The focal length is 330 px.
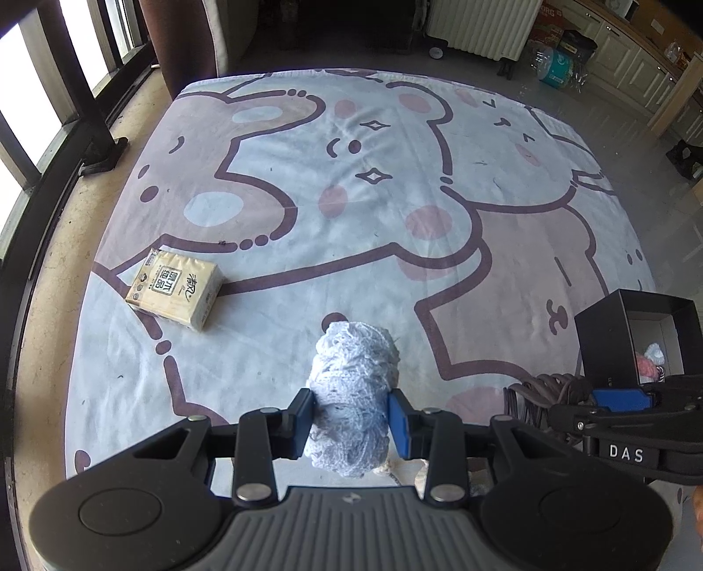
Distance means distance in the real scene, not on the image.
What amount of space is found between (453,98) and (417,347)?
1.339ft

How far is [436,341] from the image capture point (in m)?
0.26

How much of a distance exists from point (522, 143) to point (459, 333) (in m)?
0.34

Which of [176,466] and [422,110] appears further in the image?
[422,110]

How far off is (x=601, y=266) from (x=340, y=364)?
36.9cm

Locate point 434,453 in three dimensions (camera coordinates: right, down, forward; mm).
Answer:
(21, 33, 76)

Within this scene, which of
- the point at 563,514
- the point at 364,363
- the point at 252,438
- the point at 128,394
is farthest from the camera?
the point at 128,394

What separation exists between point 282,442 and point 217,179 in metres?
0.31

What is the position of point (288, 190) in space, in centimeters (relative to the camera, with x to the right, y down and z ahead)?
(-6.1, -13.0, 30.6)

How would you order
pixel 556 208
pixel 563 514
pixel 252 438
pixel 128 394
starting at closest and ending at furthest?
pixel 563 514 < pixel 252 438 < pixel 128 394 < pixel 556 208

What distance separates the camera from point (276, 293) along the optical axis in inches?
10.43

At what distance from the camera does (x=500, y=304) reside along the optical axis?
279 millimetres

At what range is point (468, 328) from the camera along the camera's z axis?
267 mm

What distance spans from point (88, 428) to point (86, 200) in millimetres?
368

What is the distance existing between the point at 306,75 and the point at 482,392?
1.599 ft

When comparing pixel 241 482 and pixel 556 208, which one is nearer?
pixel 241 482

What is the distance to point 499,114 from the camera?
1.341 feet

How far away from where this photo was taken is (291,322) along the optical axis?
0.843ft

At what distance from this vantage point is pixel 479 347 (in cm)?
26.2

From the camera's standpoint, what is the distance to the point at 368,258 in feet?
0.93

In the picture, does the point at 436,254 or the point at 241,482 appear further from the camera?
the point at 436,254

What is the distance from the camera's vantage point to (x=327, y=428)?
142 millimetres

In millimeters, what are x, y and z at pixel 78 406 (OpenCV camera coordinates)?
(-253, 80, 219)
